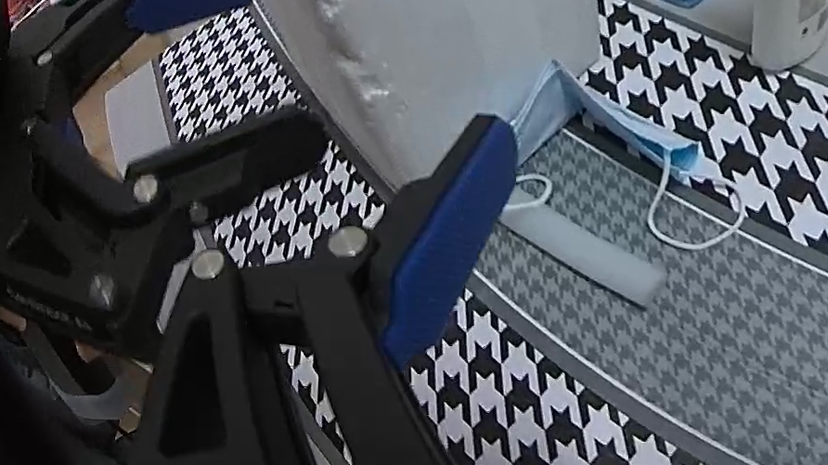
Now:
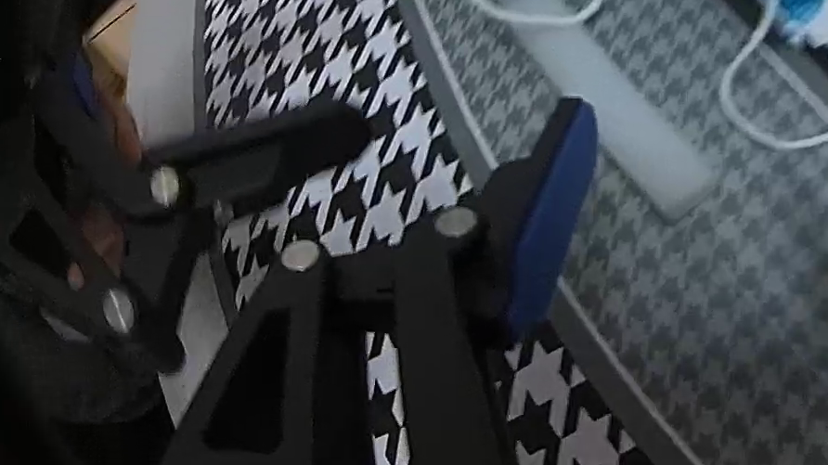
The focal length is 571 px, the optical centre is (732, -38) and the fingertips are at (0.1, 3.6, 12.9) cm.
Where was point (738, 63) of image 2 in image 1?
[655, 205]
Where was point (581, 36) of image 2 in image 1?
[547, 212]
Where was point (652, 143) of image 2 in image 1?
[617, 266]
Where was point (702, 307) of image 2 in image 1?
[683, 353]
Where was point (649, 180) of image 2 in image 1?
[622, 288]
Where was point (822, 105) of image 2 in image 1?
[715, 217]
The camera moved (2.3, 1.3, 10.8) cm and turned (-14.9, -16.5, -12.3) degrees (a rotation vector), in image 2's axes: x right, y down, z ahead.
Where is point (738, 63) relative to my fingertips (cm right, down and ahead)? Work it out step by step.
Match in image 1: (655, 205)
Lens distortion: too large to triangulate
Depth ≈ 18.9 cm
Right of the camera = (x − centre x) × depth / focal length = (738 − 732) × 18.9 / 571 = 0.2 cm
Down from the camera = (y − centre y) × depth / focal length = (63 − (-38)) × 18.9 / 571 = 3.3 cm
From the fingertips = (right, down, depth) − fingertips = (0.2, 3.3, 18.9) − (0.1, 3.6, 12.9) = (0.1, -0.3, 6.0) cm
Between the fingers? no
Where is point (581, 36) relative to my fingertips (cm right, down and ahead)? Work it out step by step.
Match in image 1: (547, 212)
Lens distortion: too large to triangulate
Depth ≈ 19.6 cm
Right of the camera = (x − centre x) × depth / focal length = (581 − 732) × 19.6 / 571 = -5.2 cm
Down from the camera = (y − centre y) × depth / focal length = (36 − (-38)) × 19.6 / 571 = 2.5 cm
From the fingertips = (right, down, depth) − fingertips = (-5.2, 2.5, 19.6) − (0.1, 3.6, 12.9) = (-5.3, -1.1, 6.7) cm
Between the fingers? no
